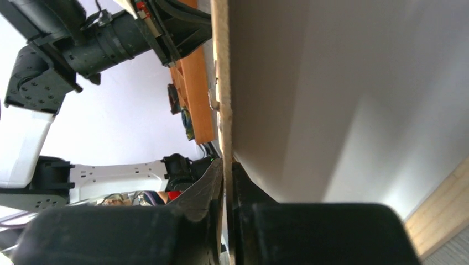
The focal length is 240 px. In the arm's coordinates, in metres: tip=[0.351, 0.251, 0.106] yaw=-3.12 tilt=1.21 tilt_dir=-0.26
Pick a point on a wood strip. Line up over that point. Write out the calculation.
Wood strip: pixel (438, 220)
Spot straight below the gripper: (345, 133)
Offset right in the picture: about 0.074 m
Offset up in the picture: about -0.011 m
Picture right, in the arm's axes = (cos(yaw), sin(yaw)) = (cos(-3.12), sin(-3.12)) = (-1.000, -0.022)
Picture up, in the arm's axes = (-sin(yaw), cos(yaw)) = (0.022, -1.000)
Move = offset right * picture right + offset up * picture up = 0.074 * (-1.000, -0.022) + (-0.011) * (0.022, -1.000) = (-0.074, 0.009) m
Target = tip + move = (0.351, 0.251) + (-0.074, 0.009) = (0.277, 0.260) m
Length of the move = sqrt((-0.074)^2 + 0.009^2) = 0.075 m
Lined up already (within 0.02 m)? 0.075 >= 0.02, so no
